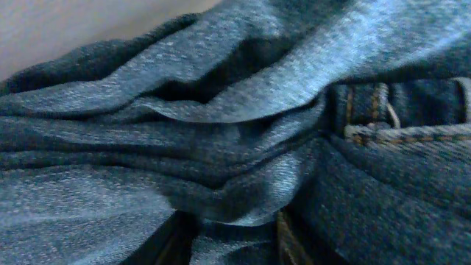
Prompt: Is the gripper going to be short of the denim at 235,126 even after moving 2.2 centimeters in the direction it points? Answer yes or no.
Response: no

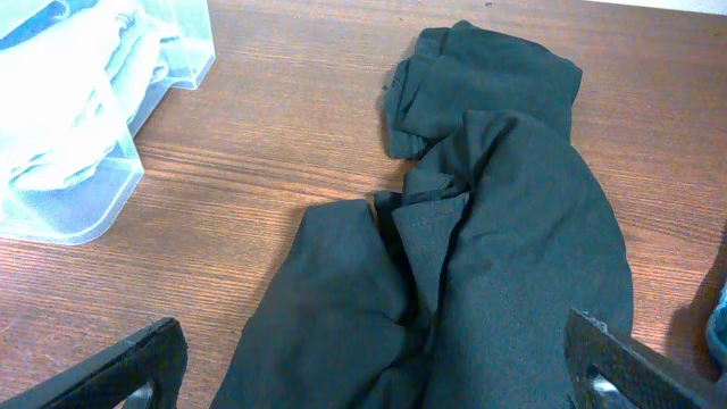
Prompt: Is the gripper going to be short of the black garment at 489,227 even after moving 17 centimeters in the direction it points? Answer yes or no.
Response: no

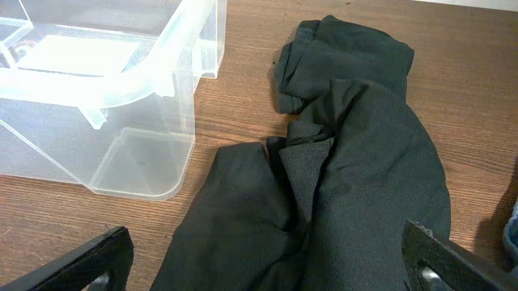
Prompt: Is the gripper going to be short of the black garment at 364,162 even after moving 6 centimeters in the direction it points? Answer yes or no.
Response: yes

